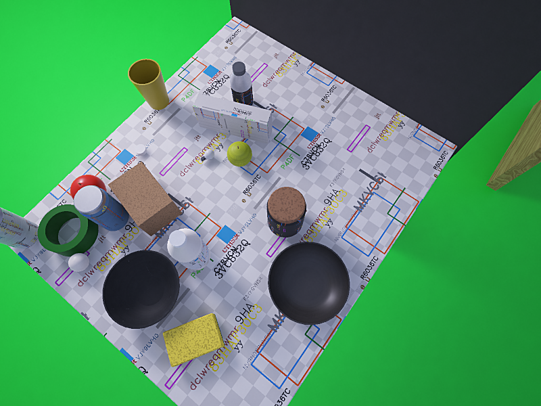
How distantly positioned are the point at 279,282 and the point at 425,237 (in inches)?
47.71

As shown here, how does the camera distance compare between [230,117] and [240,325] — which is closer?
[240,325]

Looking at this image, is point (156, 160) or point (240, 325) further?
point (156, 160)

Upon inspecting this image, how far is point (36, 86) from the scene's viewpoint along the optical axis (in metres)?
2.05

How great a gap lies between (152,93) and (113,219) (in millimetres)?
320

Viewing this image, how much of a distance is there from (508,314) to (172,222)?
1.59m

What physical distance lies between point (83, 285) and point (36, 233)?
0.548 feet

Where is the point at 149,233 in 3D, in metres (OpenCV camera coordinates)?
(-0.271, 0.069, 0.780)

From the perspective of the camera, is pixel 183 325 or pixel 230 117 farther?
pixel 230 117

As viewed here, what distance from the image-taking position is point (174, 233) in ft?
2.07

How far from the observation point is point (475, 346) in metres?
1.53

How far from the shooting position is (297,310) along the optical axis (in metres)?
0.72

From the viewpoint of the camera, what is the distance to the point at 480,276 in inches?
64.43

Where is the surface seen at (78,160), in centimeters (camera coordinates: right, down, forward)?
(-103.5, -23.2, 187.6)

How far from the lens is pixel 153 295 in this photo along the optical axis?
2.447 ft

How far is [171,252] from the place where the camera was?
0.66 metres

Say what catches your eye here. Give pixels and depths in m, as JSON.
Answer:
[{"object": "bottle", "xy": [241, 84], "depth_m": 0.810}, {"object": "jar", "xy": [286, 212], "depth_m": 0.689}, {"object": "sponge", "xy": [193, 340], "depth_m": 0.688}]

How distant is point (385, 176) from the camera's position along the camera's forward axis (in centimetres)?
84.0
